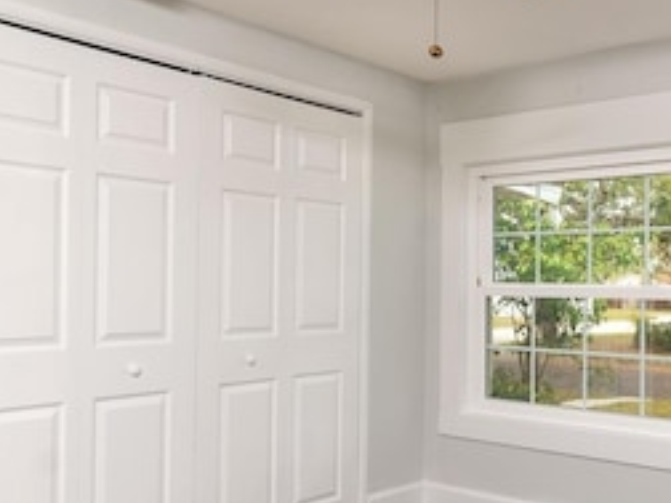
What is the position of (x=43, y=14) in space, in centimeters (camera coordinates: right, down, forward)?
(-92, -77, 285)

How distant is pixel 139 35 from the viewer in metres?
3.11

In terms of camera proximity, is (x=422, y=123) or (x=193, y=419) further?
(x=422, y=123)

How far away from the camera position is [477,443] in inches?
156

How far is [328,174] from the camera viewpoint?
3.78m

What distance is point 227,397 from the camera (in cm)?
339

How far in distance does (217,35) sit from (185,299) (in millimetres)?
1035

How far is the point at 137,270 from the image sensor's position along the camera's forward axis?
3.09 m

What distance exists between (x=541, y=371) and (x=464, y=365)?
39 centimetres

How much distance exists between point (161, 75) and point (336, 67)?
0.92 metres

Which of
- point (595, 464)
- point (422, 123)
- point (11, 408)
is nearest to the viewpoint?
point (11, 408)

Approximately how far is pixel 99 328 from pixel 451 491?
195 centimetres

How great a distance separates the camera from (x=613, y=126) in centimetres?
345

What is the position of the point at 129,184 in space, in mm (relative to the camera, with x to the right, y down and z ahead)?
(-705, -235, 3068)

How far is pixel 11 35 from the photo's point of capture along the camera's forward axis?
9.17ft

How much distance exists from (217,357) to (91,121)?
1.00 meters

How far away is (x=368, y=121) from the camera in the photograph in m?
3.95

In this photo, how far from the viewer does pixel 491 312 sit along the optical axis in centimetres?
407

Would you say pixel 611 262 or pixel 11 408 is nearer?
pixel 11 408

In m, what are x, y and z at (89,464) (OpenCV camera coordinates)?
(-0.81, 0.72, 2.97)

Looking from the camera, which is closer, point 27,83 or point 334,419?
point 27,83

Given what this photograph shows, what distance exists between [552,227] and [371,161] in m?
0.91

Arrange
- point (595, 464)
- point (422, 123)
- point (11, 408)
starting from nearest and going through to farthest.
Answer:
point (11, 408)
point (595, 464)
point (422, 123)
